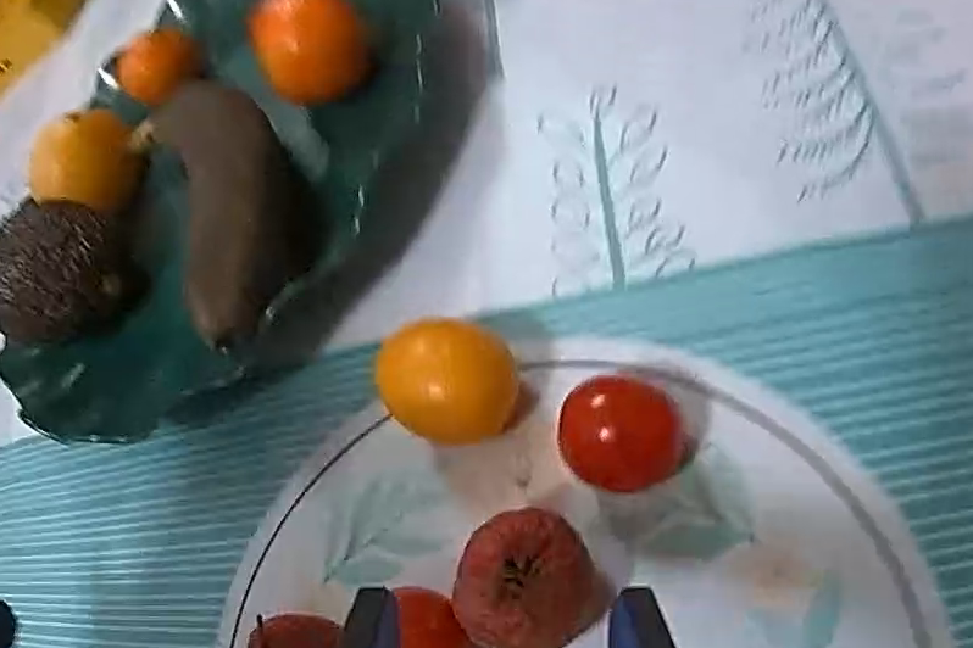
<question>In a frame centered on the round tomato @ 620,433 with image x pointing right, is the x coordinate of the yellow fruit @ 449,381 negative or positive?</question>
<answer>negative</answer>
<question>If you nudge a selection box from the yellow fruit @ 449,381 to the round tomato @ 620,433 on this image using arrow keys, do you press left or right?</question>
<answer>right</answer>
